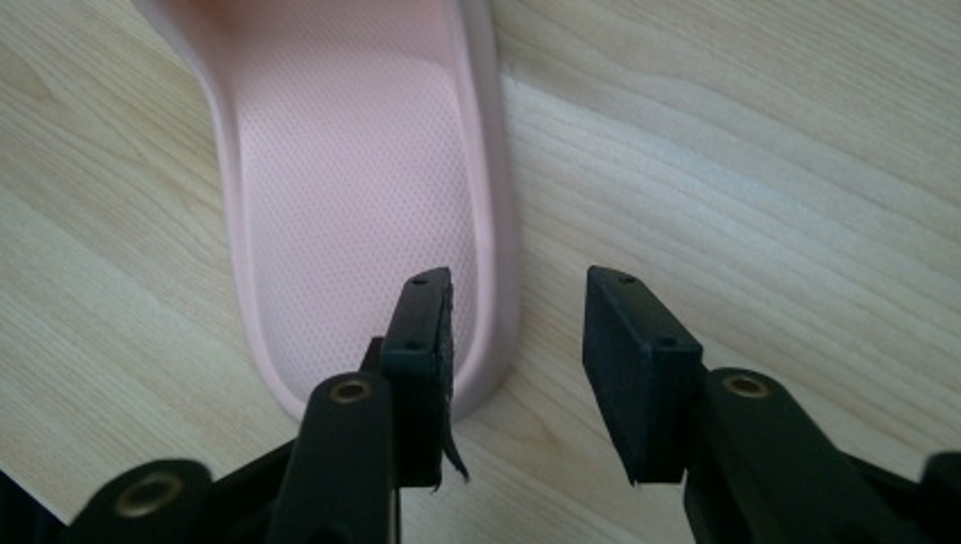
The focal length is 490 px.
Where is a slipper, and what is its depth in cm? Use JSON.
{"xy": [352, 85], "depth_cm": 15.3}
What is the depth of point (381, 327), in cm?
13.7
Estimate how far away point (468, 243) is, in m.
0.141
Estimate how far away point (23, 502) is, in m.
0.177
